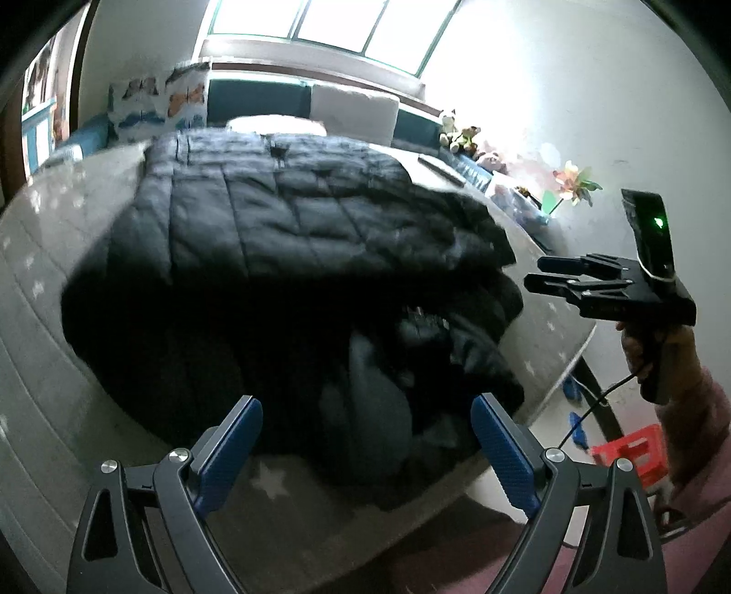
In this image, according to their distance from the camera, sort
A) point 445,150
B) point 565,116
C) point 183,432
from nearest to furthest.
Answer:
point 183,432 < point 565,116 < point 445,150

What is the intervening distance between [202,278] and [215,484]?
0.382 feet

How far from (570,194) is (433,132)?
1.16m

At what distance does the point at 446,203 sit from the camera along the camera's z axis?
0.927 feet

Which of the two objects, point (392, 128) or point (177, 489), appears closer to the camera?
point (177, 489)

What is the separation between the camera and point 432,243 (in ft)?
0.77

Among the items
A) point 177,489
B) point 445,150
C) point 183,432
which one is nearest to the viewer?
point 177,489

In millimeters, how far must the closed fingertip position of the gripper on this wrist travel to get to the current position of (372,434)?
44

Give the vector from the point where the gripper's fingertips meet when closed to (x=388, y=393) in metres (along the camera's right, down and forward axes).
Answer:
(0.014, 0.013, 0.039)

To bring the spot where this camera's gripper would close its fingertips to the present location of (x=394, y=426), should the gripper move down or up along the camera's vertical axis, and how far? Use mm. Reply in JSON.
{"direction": "down", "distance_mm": 31}

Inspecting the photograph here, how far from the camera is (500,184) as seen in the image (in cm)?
142.0

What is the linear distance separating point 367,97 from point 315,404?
181.6 centimetres

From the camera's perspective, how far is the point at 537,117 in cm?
124.3

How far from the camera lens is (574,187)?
1075mm

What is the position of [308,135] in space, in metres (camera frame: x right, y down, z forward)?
(-0.104, -0.329, 0.428)

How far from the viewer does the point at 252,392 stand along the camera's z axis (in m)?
0.16

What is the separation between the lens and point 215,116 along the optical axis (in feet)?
3.50

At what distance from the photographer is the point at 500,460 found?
8.0cm

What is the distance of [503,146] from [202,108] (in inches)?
74.94

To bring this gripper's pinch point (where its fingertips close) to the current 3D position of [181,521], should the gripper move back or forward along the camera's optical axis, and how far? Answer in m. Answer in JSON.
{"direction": "back", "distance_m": 0.090}

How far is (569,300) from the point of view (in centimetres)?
16.7

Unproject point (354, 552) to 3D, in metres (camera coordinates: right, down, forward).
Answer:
(-0.007, 0.158, 0.139)

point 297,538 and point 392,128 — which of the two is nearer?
point 297,538

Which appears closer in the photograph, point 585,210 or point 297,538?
point 297,538

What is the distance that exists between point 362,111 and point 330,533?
186.2 cm

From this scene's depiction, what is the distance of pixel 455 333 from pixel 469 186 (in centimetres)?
65.8

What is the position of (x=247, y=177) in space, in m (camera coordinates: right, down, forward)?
(-0.102, -0.120, 0.206)
